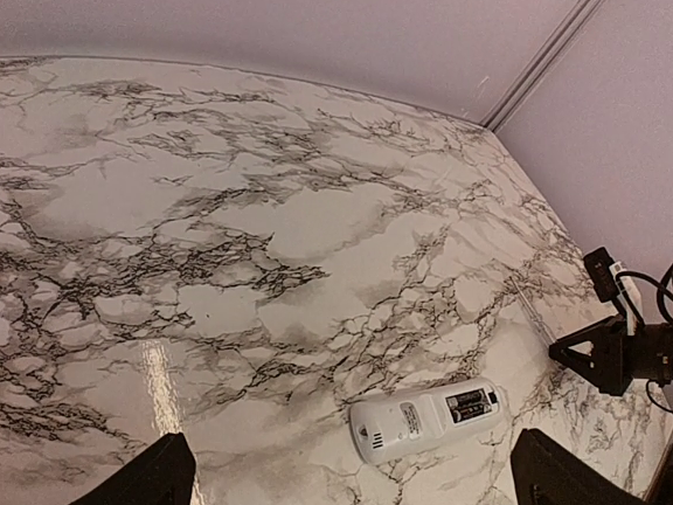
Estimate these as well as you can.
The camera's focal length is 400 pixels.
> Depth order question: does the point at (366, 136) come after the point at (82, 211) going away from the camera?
Yes.
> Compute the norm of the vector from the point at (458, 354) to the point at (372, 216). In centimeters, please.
Around 16.3 centimetres.
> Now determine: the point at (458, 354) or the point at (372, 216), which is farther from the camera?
The point at (372, 216).
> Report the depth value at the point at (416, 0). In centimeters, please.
Around 51.1 centimetres.
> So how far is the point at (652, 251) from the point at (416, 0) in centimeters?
Around 59.1 centimetres.
